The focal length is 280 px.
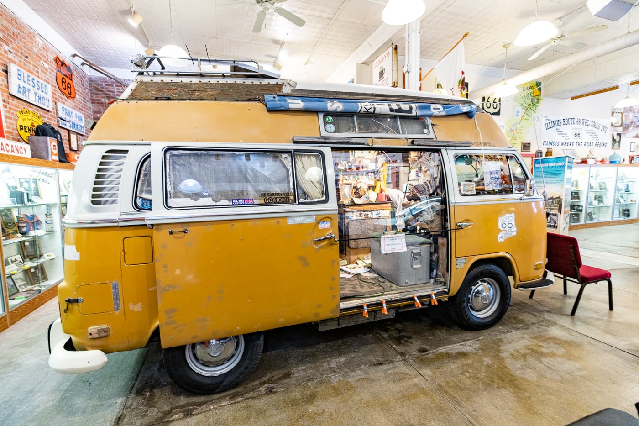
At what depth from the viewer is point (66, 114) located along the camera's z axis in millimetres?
6547

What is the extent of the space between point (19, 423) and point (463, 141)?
16.6 feet

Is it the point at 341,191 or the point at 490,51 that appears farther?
the point at 490,51

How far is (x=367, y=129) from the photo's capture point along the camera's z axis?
306 cm

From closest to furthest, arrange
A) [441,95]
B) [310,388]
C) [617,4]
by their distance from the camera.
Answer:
[310,388], [441,95], [617,4]

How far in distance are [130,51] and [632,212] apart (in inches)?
750

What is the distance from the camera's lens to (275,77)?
299 centimetres

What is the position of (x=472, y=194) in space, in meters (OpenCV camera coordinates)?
(1.87, -0.23, 3.47)

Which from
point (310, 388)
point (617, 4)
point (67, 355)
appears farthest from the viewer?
point (617, 4)

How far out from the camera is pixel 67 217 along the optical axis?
88.2 inches

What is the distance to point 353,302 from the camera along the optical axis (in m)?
3.08

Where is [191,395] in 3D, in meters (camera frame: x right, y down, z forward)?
(-1.19, 1.71, 2.66)

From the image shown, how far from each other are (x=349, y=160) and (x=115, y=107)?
418 cm

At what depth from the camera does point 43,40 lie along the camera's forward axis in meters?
5.94

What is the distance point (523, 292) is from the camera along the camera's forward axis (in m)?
5.14

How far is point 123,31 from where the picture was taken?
6.93m

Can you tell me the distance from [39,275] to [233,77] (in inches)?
193

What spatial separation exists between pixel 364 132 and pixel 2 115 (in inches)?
232

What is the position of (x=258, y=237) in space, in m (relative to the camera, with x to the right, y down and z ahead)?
(-0.55, 0.22, 2.55)

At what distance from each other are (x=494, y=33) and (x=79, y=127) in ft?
36.1

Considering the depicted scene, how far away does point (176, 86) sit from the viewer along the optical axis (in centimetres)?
265

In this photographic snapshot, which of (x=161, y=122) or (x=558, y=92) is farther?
(x=558, y=92)
